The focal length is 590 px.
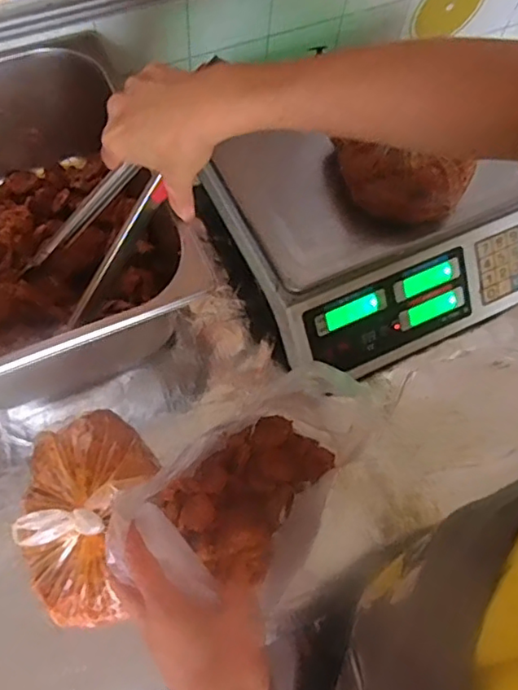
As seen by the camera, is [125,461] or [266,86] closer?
[266,86]

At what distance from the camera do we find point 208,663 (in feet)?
1.09

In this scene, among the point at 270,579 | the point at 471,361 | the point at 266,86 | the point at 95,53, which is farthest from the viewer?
the point at 471,361

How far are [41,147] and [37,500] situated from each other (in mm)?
403

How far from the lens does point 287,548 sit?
0.53 meters

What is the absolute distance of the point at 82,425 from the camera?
1.724 ft

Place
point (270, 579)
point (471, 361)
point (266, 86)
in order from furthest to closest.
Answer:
1. point (471, 361)
2. point (270, 579)
3. point (266, 86)

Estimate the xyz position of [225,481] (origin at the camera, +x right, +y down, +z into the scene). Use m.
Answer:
(-0.030, 0.115, 0.509)

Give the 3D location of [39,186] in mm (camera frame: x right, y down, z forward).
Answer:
(-255, -184, 662)

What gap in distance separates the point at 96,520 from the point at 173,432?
0.604 feet

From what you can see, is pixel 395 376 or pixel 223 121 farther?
pixel 395 376

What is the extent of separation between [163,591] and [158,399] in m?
0.25

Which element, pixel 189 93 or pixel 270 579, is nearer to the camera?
pixel 189 93

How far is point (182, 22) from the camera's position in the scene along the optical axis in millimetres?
626

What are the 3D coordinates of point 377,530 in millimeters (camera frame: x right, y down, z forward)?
(108, 169, 557)

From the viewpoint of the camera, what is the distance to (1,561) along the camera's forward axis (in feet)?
1.72

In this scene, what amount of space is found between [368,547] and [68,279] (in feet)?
1.29

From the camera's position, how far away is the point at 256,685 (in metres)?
0.33

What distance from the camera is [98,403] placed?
58.6 centimetres

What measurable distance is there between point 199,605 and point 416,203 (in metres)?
0.38

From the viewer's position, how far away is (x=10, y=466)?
55.9 cm

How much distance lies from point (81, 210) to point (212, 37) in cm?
30.0

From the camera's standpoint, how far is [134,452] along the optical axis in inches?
20.65
